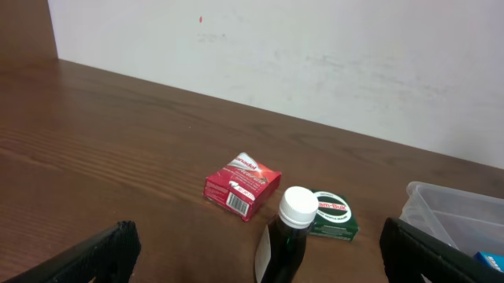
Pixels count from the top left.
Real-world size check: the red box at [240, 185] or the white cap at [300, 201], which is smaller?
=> the white cap
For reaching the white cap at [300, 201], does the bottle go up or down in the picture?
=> up
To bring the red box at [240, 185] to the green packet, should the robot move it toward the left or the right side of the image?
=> right
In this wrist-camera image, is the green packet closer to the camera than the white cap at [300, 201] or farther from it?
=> farther
